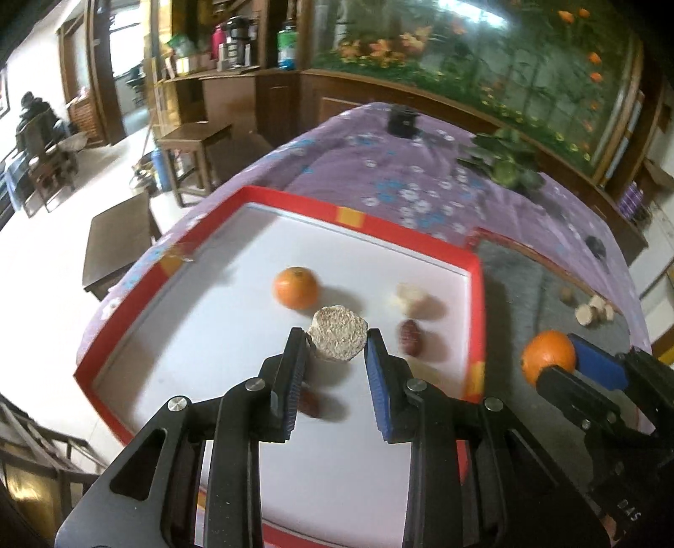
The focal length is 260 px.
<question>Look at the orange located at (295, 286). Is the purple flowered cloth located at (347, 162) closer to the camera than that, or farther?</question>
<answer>Farther.</answer>
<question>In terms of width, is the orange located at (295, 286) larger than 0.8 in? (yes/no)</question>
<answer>Yes.</answer>
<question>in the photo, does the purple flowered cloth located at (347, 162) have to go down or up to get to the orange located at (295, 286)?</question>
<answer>Down.</answer>
